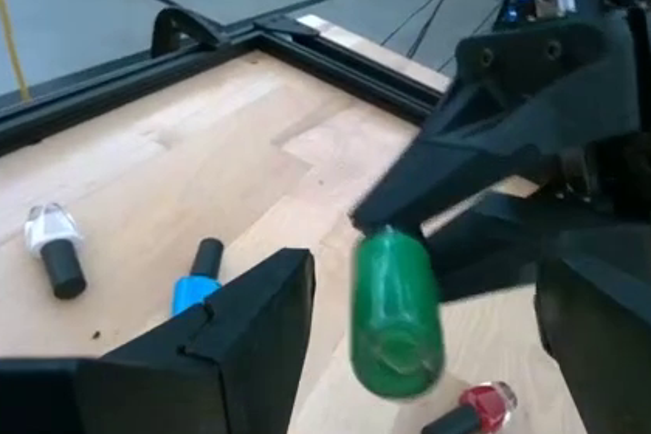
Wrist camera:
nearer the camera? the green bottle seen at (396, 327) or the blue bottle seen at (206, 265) The green bottle.
